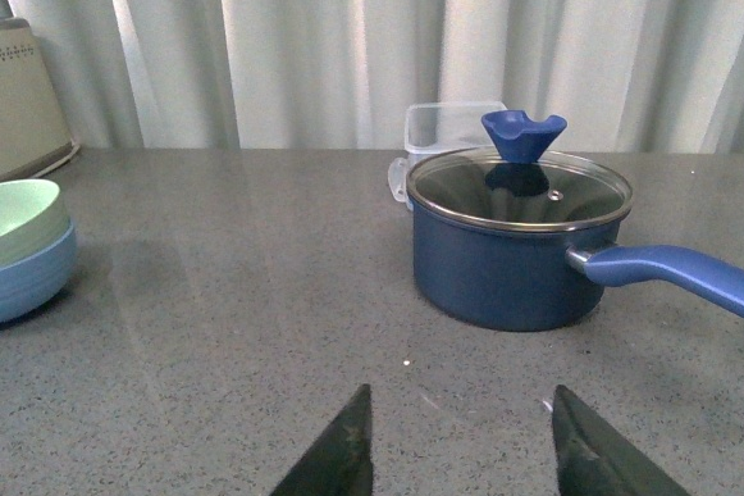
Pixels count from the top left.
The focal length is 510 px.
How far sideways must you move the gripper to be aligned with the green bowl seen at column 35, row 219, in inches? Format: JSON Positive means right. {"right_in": -10.8}
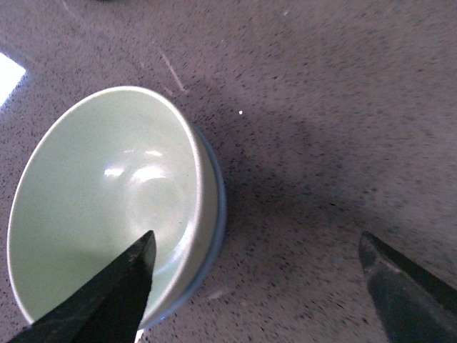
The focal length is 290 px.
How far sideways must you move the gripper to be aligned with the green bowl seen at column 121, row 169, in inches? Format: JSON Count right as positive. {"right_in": -3.5}
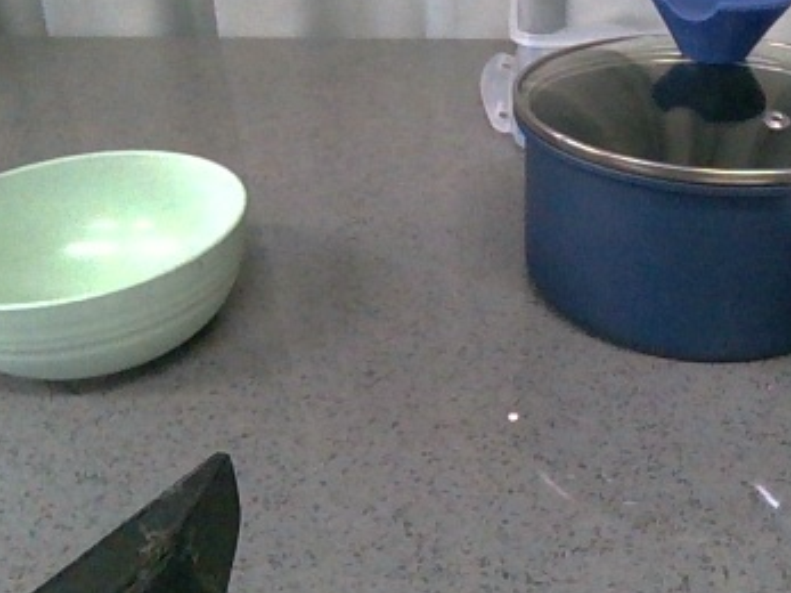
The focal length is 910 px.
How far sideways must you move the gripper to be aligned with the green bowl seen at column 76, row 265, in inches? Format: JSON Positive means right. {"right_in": -8.5}
